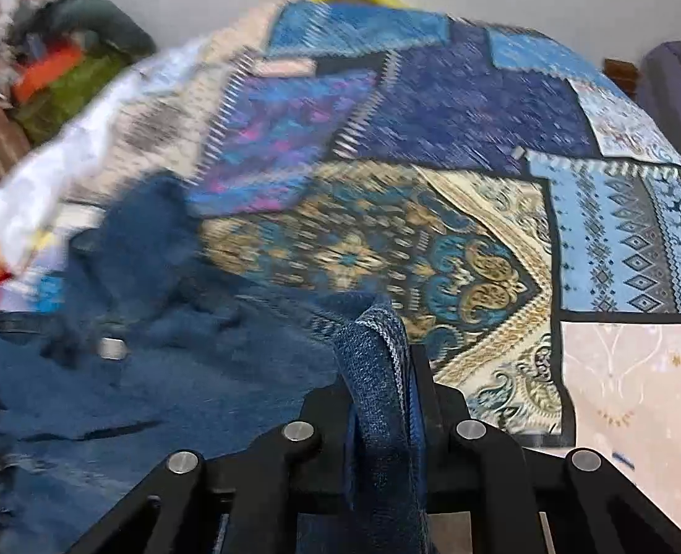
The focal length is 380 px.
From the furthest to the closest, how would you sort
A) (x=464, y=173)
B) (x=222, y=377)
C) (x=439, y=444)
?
(x=464, y=173) → (x=222, y=377) → (x=439, y=444)

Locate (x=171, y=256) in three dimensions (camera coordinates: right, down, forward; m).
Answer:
(-0.110, -0.012, 0.230)

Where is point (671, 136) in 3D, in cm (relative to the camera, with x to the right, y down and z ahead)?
(102.9, -43.4, 79.5)

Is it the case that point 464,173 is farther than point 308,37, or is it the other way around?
point 308,37

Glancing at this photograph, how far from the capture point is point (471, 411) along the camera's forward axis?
0.551ft

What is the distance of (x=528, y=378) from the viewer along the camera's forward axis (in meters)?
0.17

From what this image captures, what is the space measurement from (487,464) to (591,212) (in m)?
0.23

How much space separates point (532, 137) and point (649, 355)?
195 mm

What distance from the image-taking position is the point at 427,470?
7.1cm

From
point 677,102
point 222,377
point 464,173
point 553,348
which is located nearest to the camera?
point 553,348

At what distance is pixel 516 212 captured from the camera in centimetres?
22.9

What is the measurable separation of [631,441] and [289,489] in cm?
17.3

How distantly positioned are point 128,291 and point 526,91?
1.276 feet

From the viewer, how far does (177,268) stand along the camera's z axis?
0.748 feet

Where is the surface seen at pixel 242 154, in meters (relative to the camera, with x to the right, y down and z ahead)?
(-0.110, -0.133, 0.396)

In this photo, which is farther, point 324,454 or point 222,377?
point 222,377

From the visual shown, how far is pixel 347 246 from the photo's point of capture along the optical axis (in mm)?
223

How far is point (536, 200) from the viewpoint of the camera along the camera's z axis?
0.765 feet

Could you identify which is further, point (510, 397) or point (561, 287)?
point (561, 287)

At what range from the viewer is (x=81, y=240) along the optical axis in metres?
0.28

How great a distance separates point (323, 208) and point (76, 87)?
4.998 ft

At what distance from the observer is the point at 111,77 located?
49.29 inches

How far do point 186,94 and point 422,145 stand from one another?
394 millimetres
